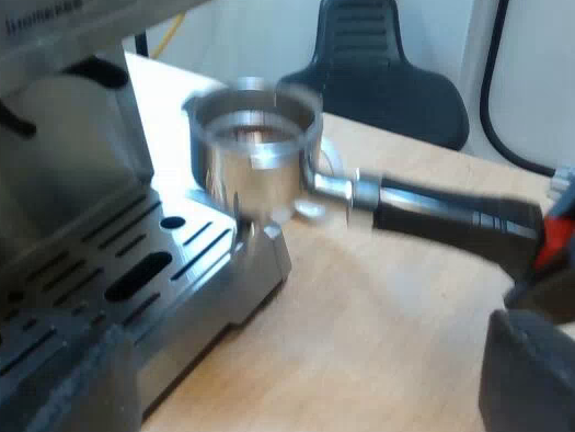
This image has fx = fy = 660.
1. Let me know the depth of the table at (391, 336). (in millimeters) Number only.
475
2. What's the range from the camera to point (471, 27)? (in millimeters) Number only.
1380
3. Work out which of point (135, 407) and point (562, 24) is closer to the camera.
point (135, 407)
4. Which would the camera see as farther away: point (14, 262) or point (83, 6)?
point (14, 262)
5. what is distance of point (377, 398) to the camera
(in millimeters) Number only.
430
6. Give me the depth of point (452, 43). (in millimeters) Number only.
1417
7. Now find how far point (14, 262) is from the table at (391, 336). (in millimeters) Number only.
261
